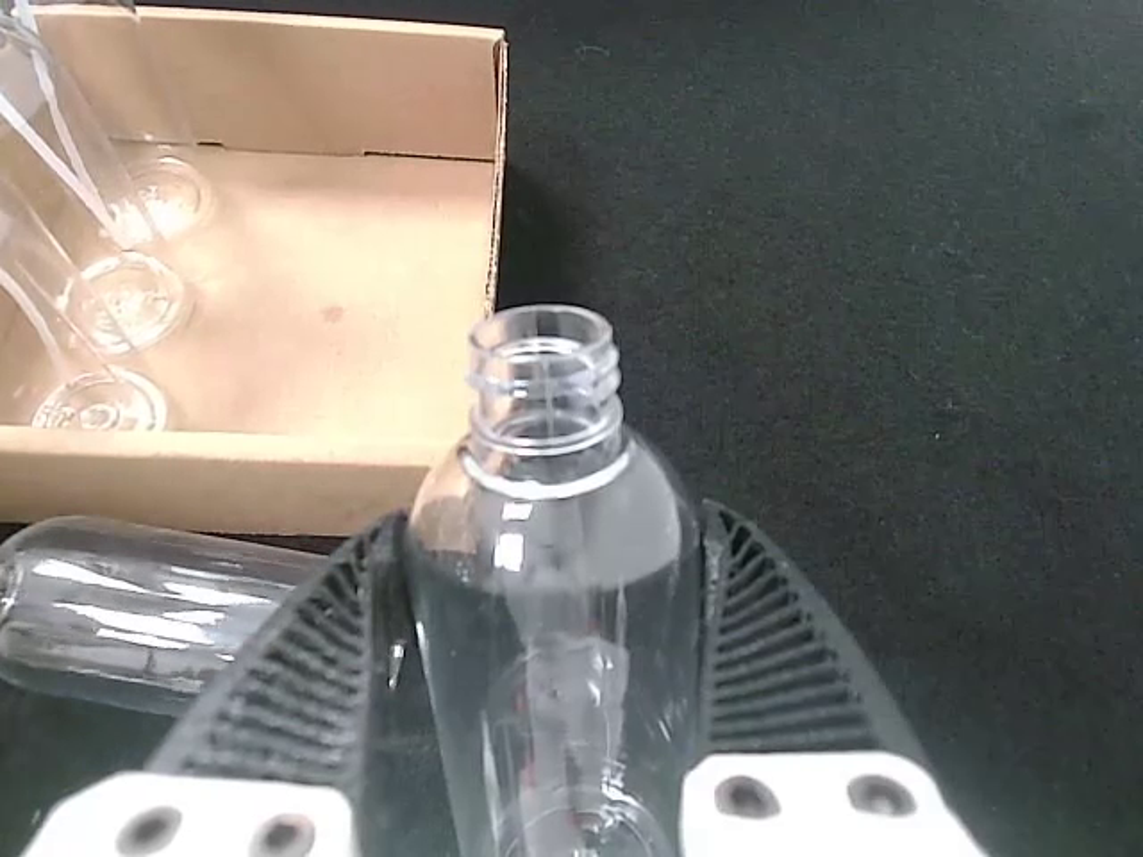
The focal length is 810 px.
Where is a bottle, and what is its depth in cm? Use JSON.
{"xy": [558, 563], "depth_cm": 10.6}
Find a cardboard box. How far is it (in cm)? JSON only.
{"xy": [350, 134], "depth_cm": 28.7}
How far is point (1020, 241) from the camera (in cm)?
28.0
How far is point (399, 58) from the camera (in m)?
0.261
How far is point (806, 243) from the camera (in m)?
0.279
